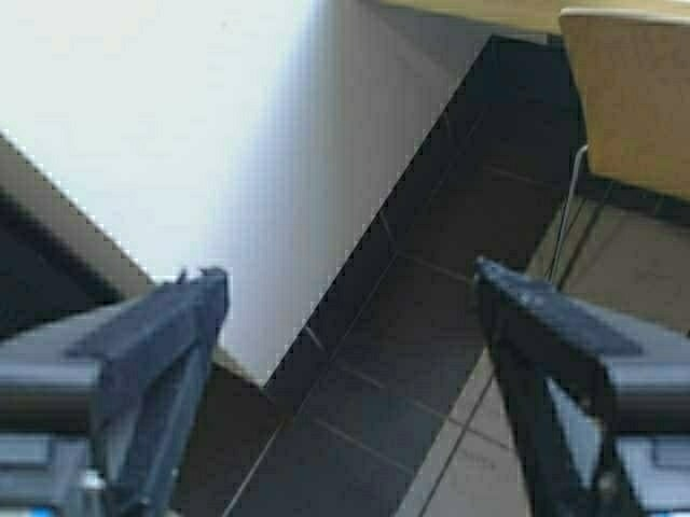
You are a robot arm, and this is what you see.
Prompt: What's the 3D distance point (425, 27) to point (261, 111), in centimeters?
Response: 40 centimeters.

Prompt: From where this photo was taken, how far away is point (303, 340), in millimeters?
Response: 1241 millimeters.

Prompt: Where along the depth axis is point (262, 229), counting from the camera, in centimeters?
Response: 100 centimeters.

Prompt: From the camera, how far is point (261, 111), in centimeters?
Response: 89 centimeters.

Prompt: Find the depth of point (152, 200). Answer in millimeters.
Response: 787 millimeters.

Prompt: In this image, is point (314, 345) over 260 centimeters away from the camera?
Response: No.

